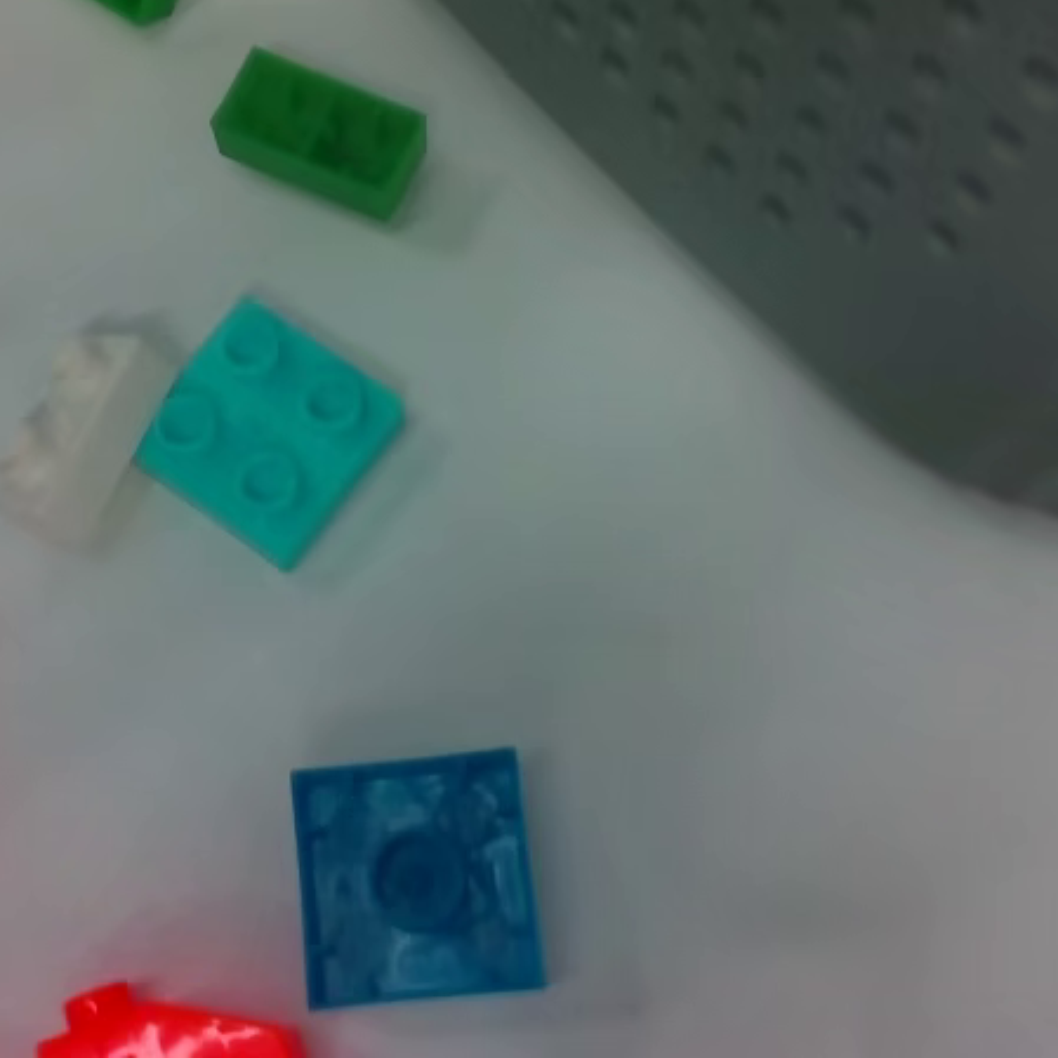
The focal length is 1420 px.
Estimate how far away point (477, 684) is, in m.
0.213
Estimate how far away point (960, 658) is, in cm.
21.0
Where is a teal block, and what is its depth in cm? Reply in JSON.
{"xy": [272, 430], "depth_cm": 21.9}
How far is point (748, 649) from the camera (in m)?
0.212
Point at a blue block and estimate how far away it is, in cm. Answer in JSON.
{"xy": [415, 877], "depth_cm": 19.4}
